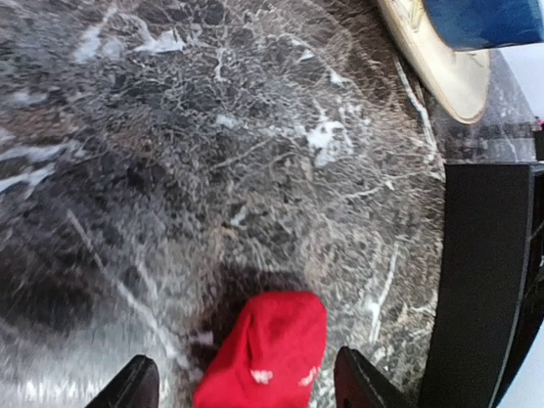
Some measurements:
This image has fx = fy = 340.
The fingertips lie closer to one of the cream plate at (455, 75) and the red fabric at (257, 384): the red fabric.
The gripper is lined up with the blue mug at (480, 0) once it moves 0.16 m to the right and 0.14 m up.
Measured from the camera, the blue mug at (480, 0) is 0.16 m away.
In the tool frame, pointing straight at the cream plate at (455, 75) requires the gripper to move up.
